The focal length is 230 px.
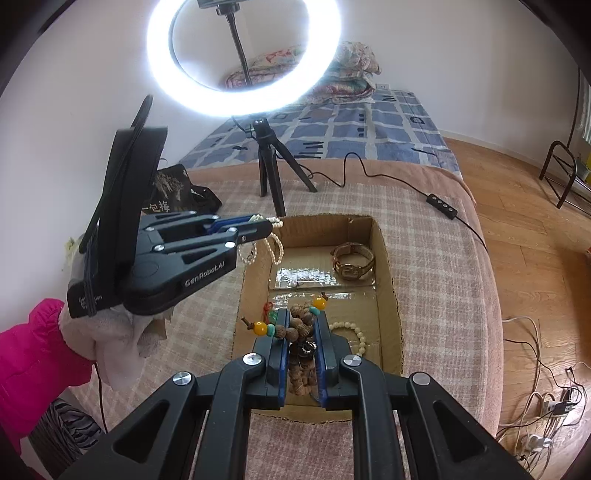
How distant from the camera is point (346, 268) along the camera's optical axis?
303mm

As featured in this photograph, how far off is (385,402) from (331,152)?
25.06 inches

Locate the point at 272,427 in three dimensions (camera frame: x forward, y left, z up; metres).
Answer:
(0.218, 0.030, -0.209)

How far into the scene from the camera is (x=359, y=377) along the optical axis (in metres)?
0.067

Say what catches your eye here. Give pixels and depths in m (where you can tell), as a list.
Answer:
- black tripod (268, 163): 0.353 m
- brown wooden bead necklace (297, 332)
- box (383, 285): 0.273 m
- cream bead bracelet (353, 334)
- watch (351, 261)
- pearl necklace (276, 248)

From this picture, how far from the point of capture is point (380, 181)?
453 millimetres

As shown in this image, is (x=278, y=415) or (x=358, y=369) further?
(x=278, y=415)

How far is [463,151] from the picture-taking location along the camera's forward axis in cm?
108.4

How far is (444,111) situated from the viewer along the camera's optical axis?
3.503ft

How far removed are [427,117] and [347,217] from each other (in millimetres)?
833

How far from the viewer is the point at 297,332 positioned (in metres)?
0.100

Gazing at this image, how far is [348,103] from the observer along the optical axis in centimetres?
87.8

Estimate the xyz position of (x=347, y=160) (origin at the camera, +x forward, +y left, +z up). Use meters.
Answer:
(0.522, -0.125, 0.238)

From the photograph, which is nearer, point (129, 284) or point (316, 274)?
point (129, 284)

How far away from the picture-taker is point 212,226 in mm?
188

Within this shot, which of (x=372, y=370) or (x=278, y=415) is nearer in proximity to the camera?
(x=372, y=370)

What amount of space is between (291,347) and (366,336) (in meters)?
0.196

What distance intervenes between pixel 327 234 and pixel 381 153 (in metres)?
0.369
